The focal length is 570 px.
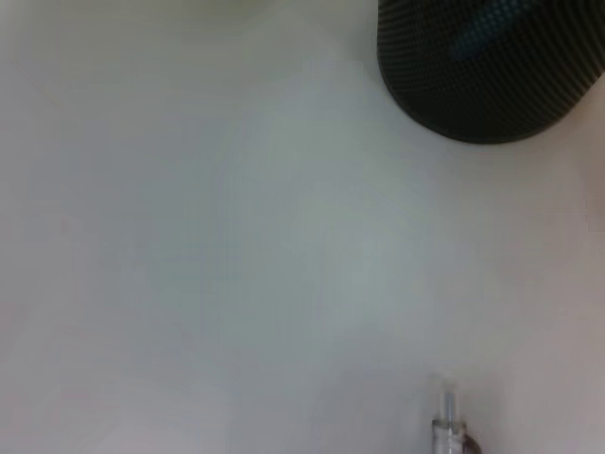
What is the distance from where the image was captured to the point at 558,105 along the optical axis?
0.613ft

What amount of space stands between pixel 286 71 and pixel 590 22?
0.358ft

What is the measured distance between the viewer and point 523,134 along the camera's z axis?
7.86 inches

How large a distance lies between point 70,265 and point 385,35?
0.455 feet

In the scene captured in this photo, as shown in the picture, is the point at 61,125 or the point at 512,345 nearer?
the point at 512,345

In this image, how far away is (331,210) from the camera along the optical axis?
0.676 feet

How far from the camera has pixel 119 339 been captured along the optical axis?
0.673 feet

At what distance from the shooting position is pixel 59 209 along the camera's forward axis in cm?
21.7

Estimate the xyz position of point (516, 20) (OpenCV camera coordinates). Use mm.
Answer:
(51, -51, 142)

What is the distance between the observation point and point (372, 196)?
0.21m

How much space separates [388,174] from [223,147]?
0.06m

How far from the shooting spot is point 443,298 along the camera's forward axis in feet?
0.64

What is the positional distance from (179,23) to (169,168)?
60 millimetres

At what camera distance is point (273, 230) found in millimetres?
207

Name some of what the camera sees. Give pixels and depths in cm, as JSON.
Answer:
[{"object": "pen holder", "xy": [492, 66], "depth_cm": 16.1}]

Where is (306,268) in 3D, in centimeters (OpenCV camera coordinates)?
(-0.1, 1.4, 20.3)
